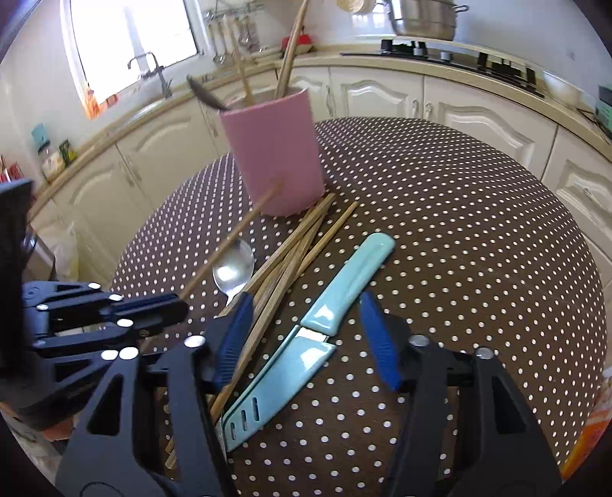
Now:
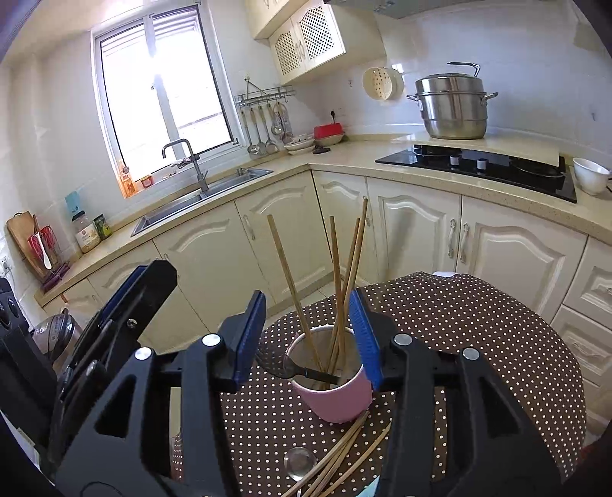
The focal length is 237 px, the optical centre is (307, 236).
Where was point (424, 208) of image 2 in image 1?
[387, 91]
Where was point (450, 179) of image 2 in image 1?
[412, 61]
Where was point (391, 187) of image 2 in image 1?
[353, 74]
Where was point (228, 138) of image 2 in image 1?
[194, 52]
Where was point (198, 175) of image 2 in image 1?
[163, 84]
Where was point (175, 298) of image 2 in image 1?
[137, 202]
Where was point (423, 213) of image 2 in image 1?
[386, 96]
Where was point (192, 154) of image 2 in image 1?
[157, 66]
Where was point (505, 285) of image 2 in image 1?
hidden
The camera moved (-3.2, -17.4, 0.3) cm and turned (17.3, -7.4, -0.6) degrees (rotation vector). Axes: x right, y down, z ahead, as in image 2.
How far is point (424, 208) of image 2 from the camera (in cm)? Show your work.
Same point in image 1: (387, 91)
Lens distortion: too large to triangulate
Depth ≈ 69.8 cm
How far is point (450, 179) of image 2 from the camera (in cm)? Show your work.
Same point in image 1: (412, 61)
Lens distortion: too large to triangulate
Depth ≈ 56.5 cm
